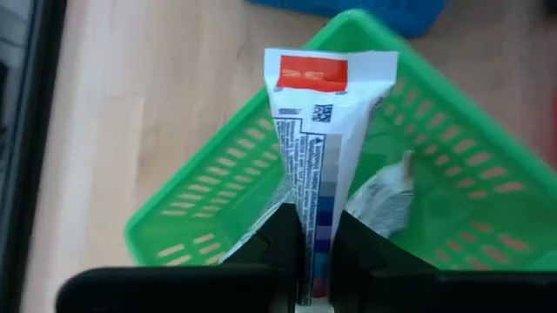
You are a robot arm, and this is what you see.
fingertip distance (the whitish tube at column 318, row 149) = 4 centimeters
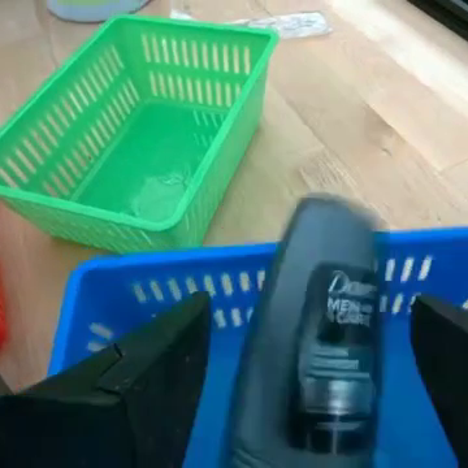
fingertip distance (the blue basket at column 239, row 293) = 7 centimeters
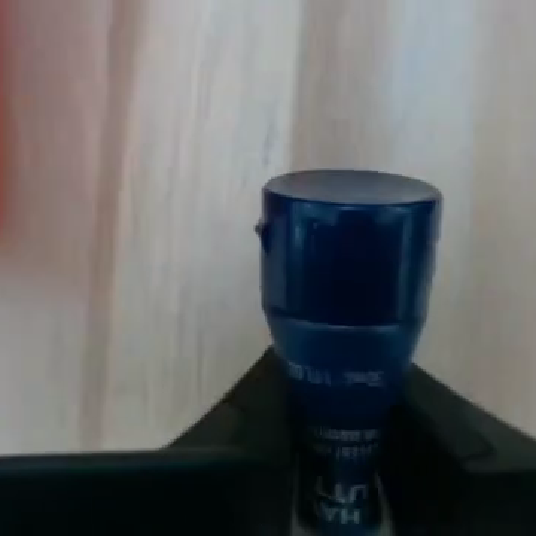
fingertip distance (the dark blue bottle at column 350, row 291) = 4 centimeters
